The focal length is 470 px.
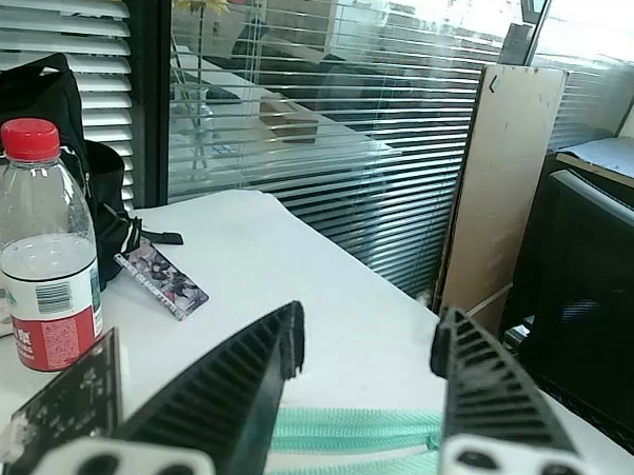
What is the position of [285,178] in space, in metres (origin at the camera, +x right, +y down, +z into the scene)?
(-0.057, -0.108, 0.870)

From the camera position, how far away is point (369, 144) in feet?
3.20

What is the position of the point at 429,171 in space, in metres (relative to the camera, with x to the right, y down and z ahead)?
(0.275, -0.163, 1.155)

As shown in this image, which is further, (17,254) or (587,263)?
(587,263)

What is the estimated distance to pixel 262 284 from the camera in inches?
22.53

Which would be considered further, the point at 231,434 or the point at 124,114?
the point at 124,114

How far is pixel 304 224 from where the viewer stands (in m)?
0.72

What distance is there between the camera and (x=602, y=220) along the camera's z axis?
488 millimetres

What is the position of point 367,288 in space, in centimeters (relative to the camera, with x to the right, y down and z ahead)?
(6.3, 6.4, 59.9)

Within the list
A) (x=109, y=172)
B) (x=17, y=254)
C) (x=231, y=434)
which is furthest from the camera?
(x=109, y=172)

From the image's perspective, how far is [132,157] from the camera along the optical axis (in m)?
0.66

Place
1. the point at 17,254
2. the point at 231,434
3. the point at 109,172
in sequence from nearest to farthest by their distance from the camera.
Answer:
the point at 231,434, the point at 17,254, the point at 109,172

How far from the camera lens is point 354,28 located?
82.7cm

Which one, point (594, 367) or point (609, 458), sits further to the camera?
point (594, 367)

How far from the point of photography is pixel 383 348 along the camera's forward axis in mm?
509

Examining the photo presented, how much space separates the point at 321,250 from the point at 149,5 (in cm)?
37.0

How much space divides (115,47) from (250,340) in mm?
590

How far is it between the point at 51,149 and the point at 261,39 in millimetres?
486

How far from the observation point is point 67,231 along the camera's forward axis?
1.095 ft

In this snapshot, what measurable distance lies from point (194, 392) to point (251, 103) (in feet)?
2.33

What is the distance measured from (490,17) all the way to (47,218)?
1.03 meters

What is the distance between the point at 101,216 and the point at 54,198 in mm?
135

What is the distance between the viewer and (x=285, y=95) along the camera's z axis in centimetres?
79.5
